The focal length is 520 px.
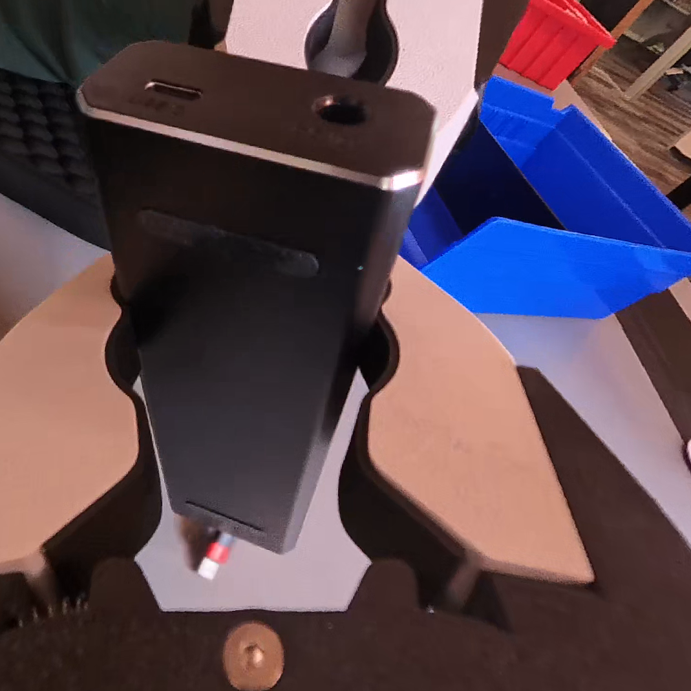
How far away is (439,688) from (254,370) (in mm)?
59

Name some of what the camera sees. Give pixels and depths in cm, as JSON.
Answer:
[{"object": "hub", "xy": [257, 275], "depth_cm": 8.1}]

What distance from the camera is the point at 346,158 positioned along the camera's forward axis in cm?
6.6

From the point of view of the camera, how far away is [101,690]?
48mm

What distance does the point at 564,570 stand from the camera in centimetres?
7.0

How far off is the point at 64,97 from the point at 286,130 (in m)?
0.32

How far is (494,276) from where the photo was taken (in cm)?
37.8

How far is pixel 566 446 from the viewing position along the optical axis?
8.5 centimetres

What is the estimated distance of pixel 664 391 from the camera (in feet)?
1.70

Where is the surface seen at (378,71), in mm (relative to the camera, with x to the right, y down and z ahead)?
(8, -80, 146)

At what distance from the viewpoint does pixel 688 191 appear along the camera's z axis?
238.5 cm

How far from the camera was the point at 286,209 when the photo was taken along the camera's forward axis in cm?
7.0

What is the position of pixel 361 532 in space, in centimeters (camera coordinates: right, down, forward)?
(0.1, 2.6, 8.1)
